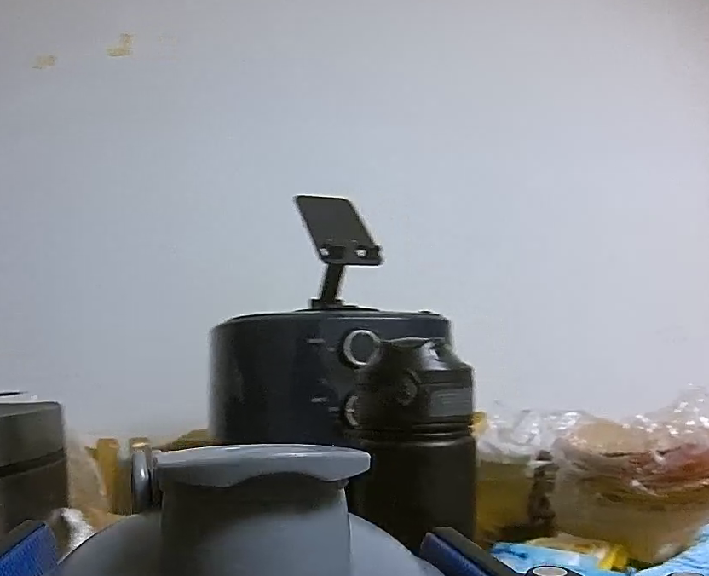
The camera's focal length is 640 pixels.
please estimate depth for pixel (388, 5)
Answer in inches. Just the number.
46.5
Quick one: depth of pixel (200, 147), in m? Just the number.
1.034
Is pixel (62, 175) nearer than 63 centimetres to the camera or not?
No.
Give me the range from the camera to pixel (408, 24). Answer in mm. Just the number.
1185
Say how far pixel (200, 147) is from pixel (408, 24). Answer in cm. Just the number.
49.2
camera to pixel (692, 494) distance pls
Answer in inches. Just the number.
20.7
